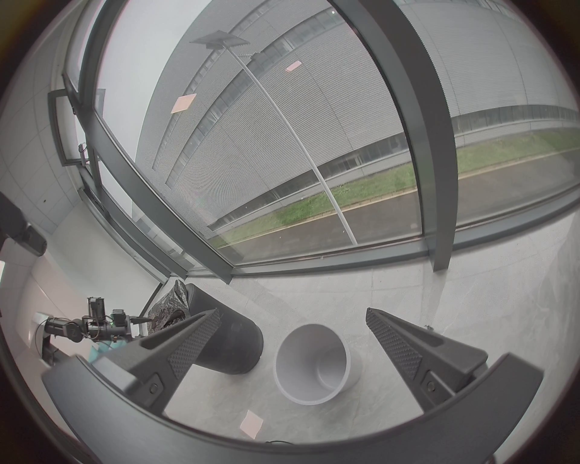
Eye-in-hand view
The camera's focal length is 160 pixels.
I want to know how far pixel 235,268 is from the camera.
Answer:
The distance between the lens and pixel 235,268 is 1.333 m.
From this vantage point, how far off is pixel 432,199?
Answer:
In camera coordinates, pixel 432,199 has a depth of 0.335 m.
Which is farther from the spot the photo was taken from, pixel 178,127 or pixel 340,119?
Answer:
When pixel 178,127 and pixel 340,119 are compared by camera distance, the farther is pixel 178,127.
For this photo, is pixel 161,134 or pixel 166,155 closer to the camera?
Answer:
Measured from the camera, the closer of pixel 161,134 and pixel 166,155 is pixel 161,134.
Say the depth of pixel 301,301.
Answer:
The camera's distance to pixel 301,301 comes out to 0.767 m.
